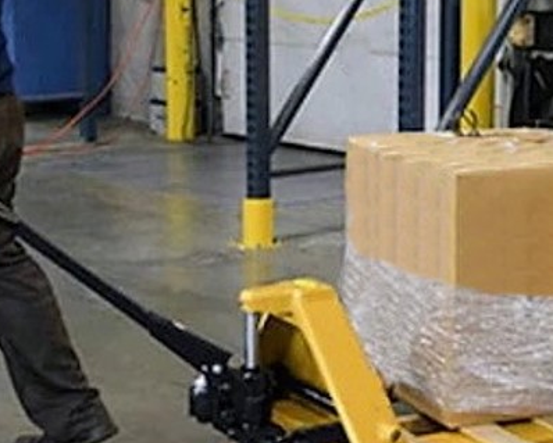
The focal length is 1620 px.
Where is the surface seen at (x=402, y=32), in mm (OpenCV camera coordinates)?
(500, -752, 6437)

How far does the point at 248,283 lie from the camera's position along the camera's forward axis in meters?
6.48

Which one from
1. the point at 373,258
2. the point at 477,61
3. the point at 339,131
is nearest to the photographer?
the point at 373,258

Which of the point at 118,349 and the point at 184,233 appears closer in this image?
the point at 118,349

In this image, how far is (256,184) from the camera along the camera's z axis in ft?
23.3

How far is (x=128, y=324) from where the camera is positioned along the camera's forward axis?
19.4 feet

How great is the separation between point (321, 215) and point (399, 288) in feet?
12.1

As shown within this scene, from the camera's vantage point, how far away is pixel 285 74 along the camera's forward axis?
1044 cm

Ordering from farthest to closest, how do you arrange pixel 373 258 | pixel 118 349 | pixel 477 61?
pixel 477 61, pixel 118 349, pixel 373 258

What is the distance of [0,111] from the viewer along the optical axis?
4203 mm

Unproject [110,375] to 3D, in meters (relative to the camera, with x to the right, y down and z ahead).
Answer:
(-0.54, 0.50, 5.29)

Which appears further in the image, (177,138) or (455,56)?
(177,138)

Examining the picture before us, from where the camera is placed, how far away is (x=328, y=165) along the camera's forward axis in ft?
25.9

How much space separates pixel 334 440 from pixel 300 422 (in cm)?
17

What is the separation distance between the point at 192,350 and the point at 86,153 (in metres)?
6.17

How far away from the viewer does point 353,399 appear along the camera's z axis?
3.89 m

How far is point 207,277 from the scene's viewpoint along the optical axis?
6601 millimetres

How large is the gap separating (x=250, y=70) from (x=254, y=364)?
10.4ft

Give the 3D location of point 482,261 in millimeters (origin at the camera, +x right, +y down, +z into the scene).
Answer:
(511, 100, 4018)

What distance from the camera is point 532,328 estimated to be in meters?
4.08

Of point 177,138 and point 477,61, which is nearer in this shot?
point 477,61

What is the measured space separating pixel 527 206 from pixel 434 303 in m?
0.34

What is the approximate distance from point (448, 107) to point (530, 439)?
285cm
